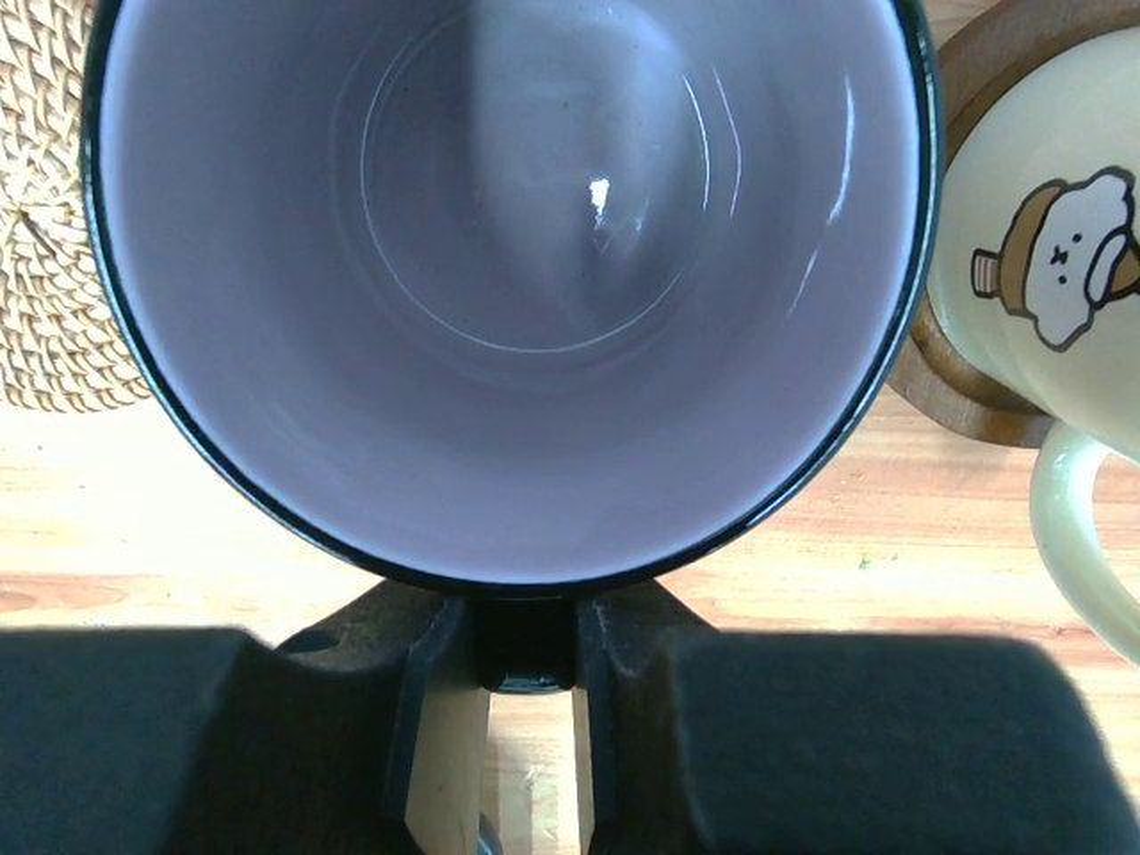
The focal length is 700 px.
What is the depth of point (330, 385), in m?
0.100
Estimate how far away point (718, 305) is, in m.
0.117
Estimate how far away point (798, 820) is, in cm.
2.8
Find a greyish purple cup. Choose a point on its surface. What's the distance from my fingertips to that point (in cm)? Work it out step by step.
Where the fingertips would meet: at (534, 514), depth ≈ 14.9 cm
Greyish purple cup: at (517, 293), depth ≈ 14.9 cm
Forward = object depth - fingertip depth = 14.9 - 14.9 = 0.0 cm
Right of the fingertips ≈ -0.4 cm
Down from the fingertips ≈ -4.7 cm
Total distance = √(forward² + right² + down²) = √(0.0² + (-0.4)² + (-4.7)²) = 4.7 cm
